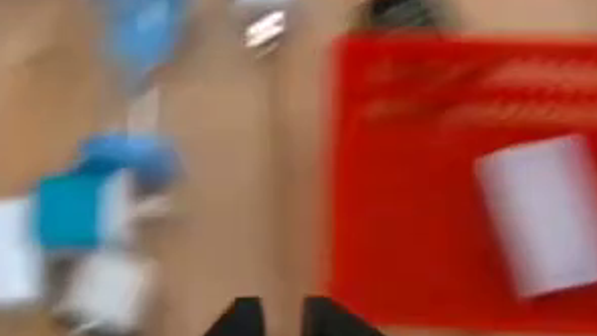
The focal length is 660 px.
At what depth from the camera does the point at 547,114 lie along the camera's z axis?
0.986 feet

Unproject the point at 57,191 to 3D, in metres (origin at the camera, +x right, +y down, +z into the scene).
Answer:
(-0.102, 0.010, 0.271)

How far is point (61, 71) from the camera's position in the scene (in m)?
0.33

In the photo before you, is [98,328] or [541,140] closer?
[98,328]

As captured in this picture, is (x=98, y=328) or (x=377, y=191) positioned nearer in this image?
(x=98, y=328)

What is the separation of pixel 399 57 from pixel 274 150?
0.07 m

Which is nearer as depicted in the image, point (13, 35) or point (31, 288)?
point (31, 288)

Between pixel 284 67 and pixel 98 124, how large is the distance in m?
0.09

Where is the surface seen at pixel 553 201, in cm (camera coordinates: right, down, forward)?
(10.4, 1.4, 28.3)

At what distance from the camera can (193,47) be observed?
13.01 inches

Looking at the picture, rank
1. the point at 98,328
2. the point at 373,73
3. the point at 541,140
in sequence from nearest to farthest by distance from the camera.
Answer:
1. the point at 98,328
2. the point at 373,73
3. the point at 541,140

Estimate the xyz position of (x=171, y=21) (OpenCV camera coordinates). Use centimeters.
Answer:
(-6.0, -6.8, 30.8)

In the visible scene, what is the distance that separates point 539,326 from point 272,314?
10.6 cm

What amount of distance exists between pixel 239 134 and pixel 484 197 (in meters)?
0.11

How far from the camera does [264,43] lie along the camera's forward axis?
0.33m

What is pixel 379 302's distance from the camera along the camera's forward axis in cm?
28.1

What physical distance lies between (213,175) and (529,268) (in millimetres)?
141

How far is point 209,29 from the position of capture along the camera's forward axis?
0.34 meters

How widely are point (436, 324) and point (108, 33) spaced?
0.19 meters

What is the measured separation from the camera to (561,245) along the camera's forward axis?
0.28 metres

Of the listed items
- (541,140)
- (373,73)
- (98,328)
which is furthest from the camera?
(541,140)

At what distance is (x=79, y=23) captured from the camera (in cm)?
33.6

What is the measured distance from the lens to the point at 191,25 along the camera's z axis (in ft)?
1.10
